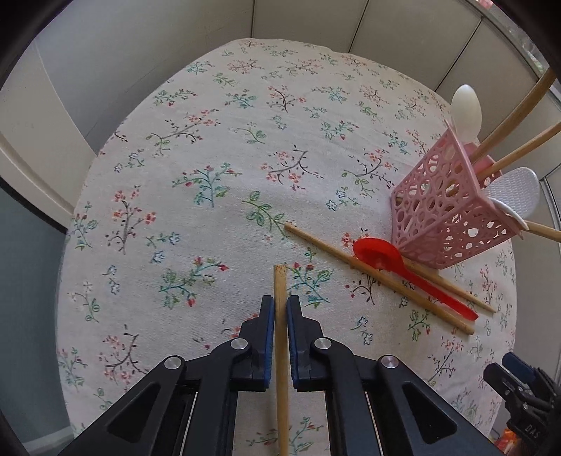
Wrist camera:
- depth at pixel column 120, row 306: 13 centimeters
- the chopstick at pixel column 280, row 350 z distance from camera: 12 centimeters
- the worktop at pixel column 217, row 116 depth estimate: 20 centimeters
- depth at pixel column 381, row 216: 18 centimeters
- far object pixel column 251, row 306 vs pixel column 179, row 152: Pixel column 179, row 152
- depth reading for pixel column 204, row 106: 20 centimeters
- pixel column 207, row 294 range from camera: 14 centimeters
